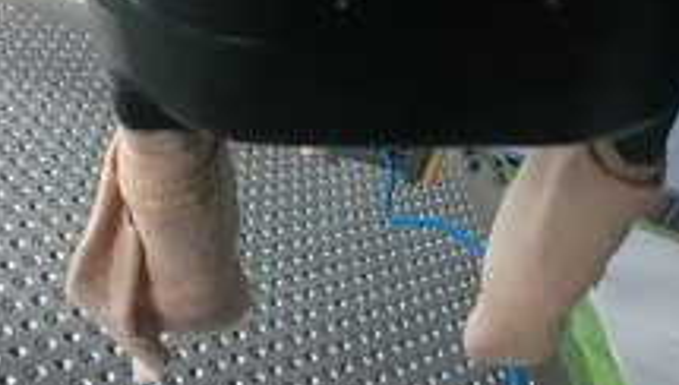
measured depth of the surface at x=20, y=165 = 54.7 centimeters
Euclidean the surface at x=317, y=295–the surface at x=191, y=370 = 11.9 centimeters
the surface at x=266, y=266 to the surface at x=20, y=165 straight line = 15.3 centimeters
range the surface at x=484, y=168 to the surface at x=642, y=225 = 16.8 centimeters
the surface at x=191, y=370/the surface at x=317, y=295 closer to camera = the surface at x=191, y=370
